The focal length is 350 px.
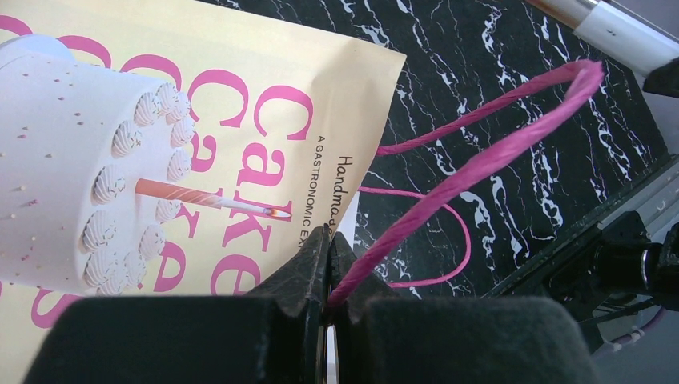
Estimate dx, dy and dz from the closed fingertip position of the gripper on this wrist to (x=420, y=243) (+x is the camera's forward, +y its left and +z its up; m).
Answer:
(0.216, -0.094, -0.032)

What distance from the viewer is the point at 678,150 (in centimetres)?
54.0

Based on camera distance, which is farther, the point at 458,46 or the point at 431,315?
the point at 458,46

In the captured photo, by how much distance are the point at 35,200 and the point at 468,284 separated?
0.380m

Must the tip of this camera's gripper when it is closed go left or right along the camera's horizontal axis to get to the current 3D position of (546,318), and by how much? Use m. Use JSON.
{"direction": "right", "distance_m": 0.023}

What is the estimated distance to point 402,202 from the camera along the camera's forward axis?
365 mm

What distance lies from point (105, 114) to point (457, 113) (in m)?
0.378

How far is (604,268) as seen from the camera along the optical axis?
1.375 feet

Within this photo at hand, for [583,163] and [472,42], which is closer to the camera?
[472,42]

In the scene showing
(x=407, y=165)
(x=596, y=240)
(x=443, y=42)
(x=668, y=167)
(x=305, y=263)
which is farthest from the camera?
(x=668, y=167)

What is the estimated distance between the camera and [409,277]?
357 millimetres

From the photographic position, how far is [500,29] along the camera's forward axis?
0.442m

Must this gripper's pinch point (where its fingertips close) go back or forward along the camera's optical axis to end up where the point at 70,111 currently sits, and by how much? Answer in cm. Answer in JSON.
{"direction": "back", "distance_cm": 5.5}

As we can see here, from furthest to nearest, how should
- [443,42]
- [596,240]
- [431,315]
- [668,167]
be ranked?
[668,167] → [596,240] → [443,42] → [431,315]

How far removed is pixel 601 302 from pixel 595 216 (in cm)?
11.1

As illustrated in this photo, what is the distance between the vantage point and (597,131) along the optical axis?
48.0 centimetres

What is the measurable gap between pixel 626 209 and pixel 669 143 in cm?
16.0

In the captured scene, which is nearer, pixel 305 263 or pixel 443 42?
pixel 305 263

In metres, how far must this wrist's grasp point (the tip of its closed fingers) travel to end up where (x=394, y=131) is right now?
0.248

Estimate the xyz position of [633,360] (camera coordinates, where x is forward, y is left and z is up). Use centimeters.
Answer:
(44.9, -39.4, -21.7)

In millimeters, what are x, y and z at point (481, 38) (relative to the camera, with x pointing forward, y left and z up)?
(429, -185, 197)

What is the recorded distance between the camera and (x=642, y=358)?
1.492 feet

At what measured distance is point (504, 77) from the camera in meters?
0.434

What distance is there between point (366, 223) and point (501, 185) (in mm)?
184

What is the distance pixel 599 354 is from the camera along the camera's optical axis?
431 millimetres

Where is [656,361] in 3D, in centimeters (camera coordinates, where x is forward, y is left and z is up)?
(46.3, -43.7, -22.4)

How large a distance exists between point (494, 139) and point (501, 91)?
0.214ft
